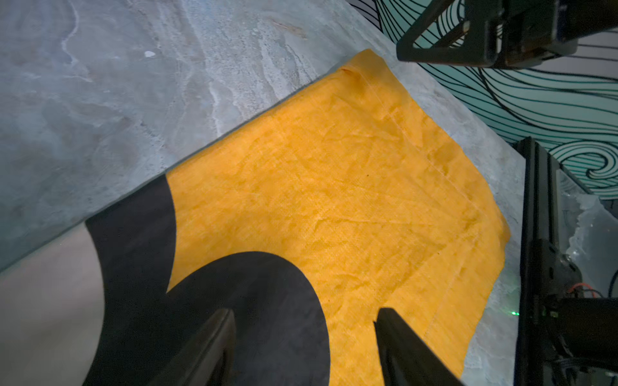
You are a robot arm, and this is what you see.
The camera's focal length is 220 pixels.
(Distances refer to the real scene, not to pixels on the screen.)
distance between the spot at pixel (323, 282) and the spot at pixel (135, 204) = 5.9 in.
the spot at pixel (384, 321) → the spot at pixel (412, 70) length = 15.1 in.
depth of the spot at pixel (513, 83) = 14.5 in.
the spot at pixel (384, 321)-the spot at pixel (135, 204) closer to camera = The spot at pixel (384, 321).
nearer to lens (the spot at pixel (323, 282) / the spot at pixel (534, 202)) = The spot at pixel (323, 282).
camera-to-spot at pixel (452, 50) distance = 6.7 in.
depth of the spot at pixel (412, 70) = 13.9 in.
